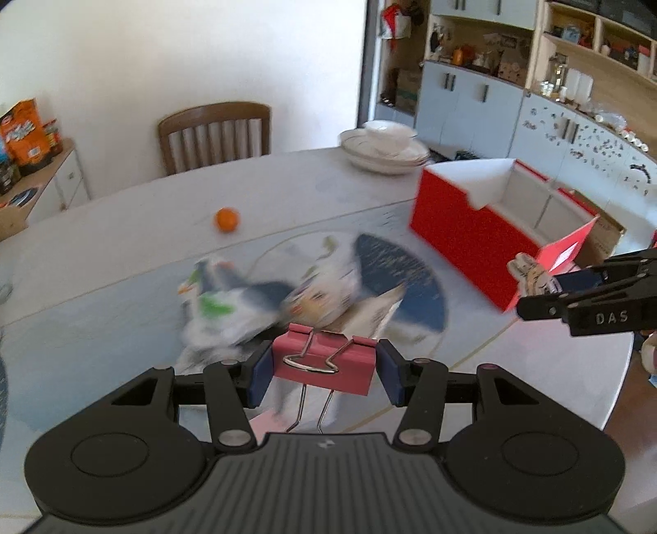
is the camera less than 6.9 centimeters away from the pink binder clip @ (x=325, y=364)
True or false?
false
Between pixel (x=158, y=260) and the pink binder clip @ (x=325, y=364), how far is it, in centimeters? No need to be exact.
approximately 35 centimeters
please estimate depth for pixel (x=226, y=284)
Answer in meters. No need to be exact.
approximately 0.28 meters
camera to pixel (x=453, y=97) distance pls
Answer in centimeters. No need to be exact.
approximately 207 centimeters
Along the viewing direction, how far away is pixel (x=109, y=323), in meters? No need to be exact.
approximately 0.30 meters
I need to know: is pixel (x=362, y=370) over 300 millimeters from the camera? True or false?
false
